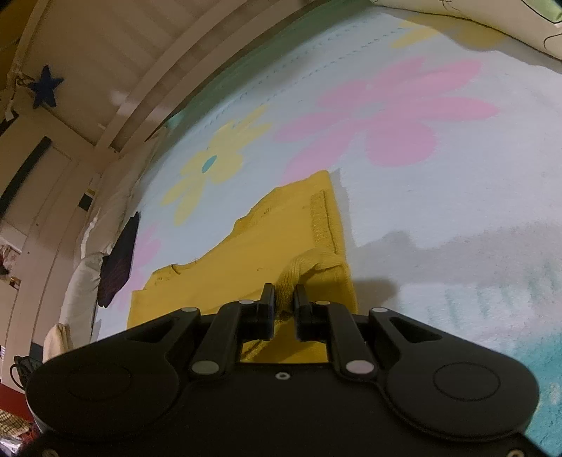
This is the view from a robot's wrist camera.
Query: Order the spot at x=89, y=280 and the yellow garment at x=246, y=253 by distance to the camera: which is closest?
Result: the yellow garment at x=246, y=253
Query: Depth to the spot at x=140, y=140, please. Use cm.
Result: 105.7cm
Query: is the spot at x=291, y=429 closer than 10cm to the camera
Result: yes
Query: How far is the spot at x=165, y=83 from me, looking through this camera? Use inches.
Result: 35.0in
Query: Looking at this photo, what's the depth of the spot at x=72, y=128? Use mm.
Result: 953mm
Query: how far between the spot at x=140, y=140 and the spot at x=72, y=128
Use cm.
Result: 45.1cm
